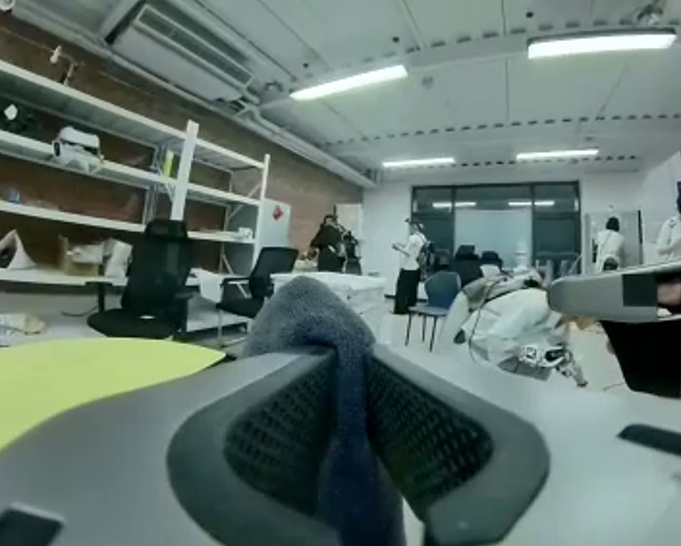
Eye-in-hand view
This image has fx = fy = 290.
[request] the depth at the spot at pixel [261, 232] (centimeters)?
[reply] 344.6 centimeters.
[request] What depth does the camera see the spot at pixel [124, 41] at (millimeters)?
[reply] 1774 millimeters.
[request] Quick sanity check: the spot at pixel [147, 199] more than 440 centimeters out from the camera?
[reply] Nope.
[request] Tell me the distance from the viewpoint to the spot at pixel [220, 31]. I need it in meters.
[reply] 1.957 meters.
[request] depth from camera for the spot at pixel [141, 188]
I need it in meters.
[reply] 2.633 meters.
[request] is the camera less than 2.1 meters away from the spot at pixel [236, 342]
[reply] Nope.
